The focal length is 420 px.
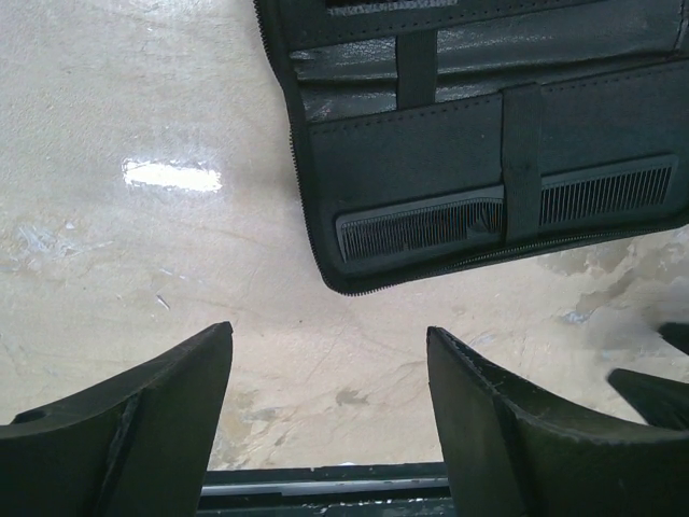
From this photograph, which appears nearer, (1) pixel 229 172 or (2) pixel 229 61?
(2) pixel 229 61

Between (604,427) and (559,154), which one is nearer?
(604,427)

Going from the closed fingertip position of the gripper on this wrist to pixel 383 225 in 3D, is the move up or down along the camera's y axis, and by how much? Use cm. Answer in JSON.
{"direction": "up", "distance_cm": 4.3}

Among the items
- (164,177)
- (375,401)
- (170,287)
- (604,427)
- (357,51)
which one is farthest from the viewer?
(375,401)

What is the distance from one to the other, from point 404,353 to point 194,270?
138 mm

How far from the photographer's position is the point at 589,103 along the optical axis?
0.660 ft

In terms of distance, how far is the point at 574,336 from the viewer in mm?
284

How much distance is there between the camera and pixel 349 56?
0.177m

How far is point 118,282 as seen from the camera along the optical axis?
0.220 m

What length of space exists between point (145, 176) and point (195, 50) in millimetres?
62

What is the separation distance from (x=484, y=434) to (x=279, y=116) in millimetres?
160

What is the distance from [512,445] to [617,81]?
0.652 ft

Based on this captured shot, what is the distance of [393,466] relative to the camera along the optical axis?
324mm

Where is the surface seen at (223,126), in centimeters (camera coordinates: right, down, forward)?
(-5.9, -6.2, 19.1)

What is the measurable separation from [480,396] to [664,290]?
0.853ft

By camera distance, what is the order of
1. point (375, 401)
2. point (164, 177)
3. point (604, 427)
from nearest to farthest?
1. point (604, 427)
2. point (164, 177)
3. point (375, 401)

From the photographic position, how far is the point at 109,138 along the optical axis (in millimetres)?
187

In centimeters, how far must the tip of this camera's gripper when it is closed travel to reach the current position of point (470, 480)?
6.9

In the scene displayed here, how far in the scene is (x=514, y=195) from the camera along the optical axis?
217 mm

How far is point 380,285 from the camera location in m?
0.222

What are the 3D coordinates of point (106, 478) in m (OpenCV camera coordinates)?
(-0.042, 0.037, 0.070)

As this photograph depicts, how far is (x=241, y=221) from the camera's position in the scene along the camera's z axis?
0.702 ft

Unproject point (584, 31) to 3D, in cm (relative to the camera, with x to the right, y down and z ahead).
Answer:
(10.3, -10.2, 18.4)

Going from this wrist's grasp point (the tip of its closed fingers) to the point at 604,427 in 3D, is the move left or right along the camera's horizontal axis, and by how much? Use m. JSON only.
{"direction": "right", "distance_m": 0.047}

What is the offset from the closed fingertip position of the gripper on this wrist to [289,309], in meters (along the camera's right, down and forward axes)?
(-0.028, 0.003, 0.095)

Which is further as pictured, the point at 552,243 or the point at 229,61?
the point at 552,243

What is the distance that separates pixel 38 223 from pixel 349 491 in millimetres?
283
